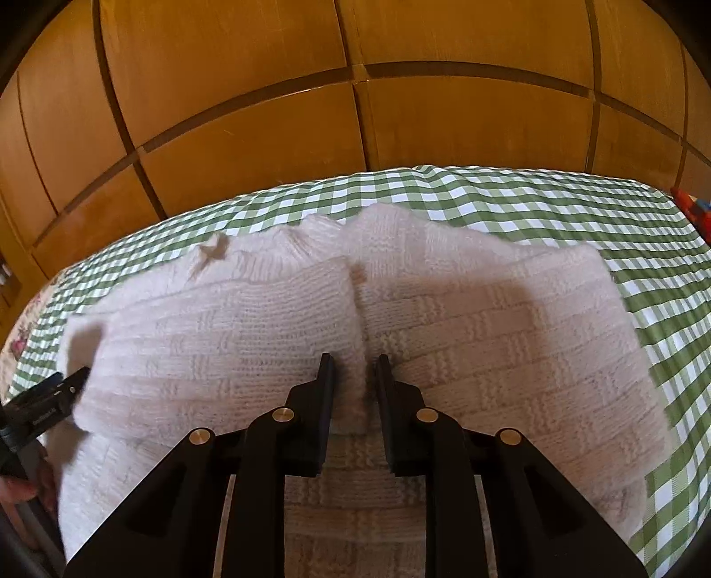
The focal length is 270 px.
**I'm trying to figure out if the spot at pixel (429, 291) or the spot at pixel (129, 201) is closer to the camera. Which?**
spot at pixel (429, 291)

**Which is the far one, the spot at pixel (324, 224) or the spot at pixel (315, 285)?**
spot at pixel (324, 224)

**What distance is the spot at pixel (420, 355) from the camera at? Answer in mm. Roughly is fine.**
115

